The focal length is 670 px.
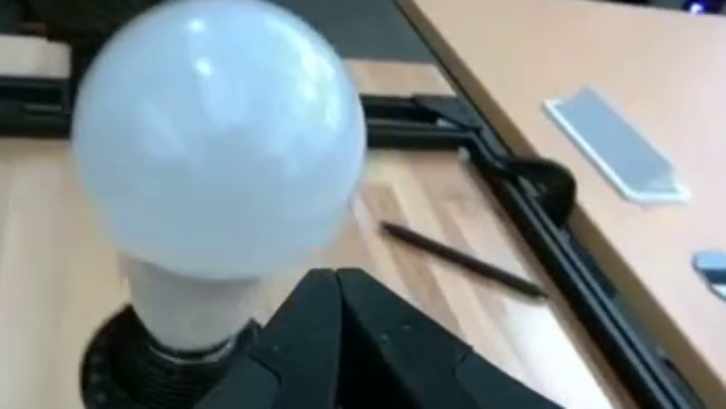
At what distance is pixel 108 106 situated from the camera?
11.8 cm

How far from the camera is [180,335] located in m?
0.152

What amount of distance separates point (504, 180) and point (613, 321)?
0.538 ft

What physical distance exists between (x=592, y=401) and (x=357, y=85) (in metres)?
0.401

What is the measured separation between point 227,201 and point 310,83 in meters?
0.027

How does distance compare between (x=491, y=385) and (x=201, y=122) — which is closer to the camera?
(x=491, y=385)

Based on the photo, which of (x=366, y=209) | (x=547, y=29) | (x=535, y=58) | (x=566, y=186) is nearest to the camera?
(x=366, y=209)

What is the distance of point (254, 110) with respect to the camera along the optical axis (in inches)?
4.70

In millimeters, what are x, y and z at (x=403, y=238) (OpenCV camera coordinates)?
(31, 27, 554)

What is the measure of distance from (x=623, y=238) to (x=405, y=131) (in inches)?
8.62

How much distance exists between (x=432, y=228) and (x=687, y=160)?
368mm

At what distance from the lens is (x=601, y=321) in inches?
20.52

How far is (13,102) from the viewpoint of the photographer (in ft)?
1.779

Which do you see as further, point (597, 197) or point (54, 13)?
point (597, 197)

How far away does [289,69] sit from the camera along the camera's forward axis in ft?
0.409

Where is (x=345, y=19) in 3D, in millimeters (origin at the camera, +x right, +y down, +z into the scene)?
(-74, -727, 2630)

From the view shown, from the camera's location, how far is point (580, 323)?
53.2cm

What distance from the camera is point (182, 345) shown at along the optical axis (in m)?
0.156

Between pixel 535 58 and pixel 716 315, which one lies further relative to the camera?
pixel 535 58

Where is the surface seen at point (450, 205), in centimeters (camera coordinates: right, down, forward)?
(7.6, 0.0, 60.9)

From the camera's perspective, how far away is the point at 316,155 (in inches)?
4.95

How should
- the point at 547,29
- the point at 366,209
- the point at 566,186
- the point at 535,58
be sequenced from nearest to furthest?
the point at 366,209
the point at 566,186
the point at 535,58
the point at 547,29

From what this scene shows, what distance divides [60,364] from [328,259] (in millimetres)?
209
